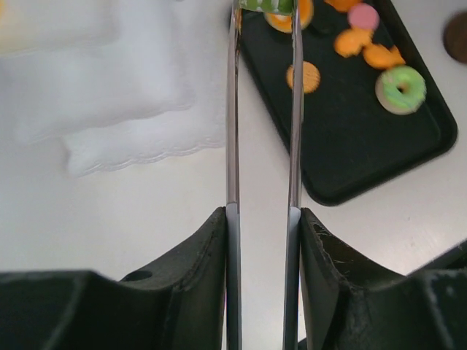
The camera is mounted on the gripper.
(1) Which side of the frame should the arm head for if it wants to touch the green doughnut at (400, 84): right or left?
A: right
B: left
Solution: A
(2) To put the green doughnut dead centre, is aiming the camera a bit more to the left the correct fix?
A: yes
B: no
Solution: B
